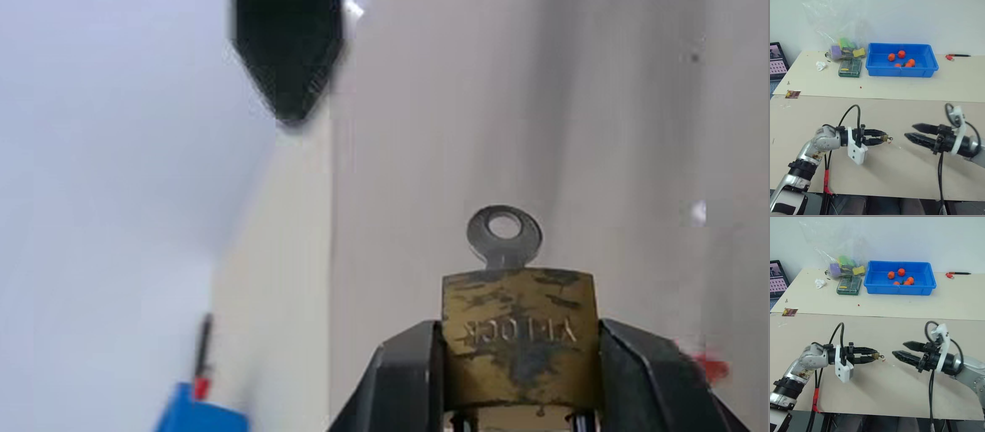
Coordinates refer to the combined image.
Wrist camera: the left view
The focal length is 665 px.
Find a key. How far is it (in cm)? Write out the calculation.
Position in the image: (499, 238)
Edges: (468, 238), (541, 238)
Span in pixels = 541 − 468 = 73 px
True span ≈ 1.2 cm
Distance from the camera = focal length × true span / span in pixels = 665 × 1.2 / 73 = 10.9 cm
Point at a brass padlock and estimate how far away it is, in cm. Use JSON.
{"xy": [521, 357], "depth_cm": 9.0}
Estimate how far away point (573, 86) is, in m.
0.248
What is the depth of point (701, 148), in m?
0.182
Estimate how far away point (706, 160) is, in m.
0.180
